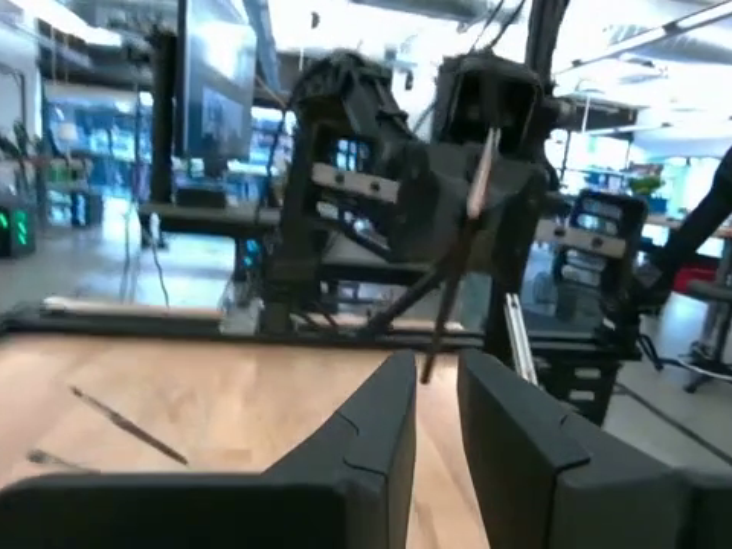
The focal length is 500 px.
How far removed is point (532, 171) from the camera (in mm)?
247

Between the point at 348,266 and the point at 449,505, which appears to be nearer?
the point at 449,505

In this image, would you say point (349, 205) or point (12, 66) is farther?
point (12, 66)

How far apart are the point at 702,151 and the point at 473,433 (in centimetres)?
593.1

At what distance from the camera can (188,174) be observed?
1189mm

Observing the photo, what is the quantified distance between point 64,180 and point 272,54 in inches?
90.87

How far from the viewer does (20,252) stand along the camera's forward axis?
430.0 centimetres

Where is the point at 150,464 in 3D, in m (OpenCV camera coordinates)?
(-0.191, 0.168, 0.441)

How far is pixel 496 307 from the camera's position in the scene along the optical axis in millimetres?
801

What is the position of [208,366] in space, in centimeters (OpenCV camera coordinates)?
(-20.7, 12.2, 65.8)

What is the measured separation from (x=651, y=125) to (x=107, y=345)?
5.507 m

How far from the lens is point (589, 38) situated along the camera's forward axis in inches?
180.57

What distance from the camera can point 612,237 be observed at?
0.261 meters

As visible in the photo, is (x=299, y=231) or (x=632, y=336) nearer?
(x=299, y=231)

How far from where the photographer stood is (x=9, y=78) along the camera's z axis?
4.517 meters

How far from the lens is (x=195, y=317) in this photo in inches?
31.50

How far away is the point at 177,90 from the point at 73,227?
4436 millimetres
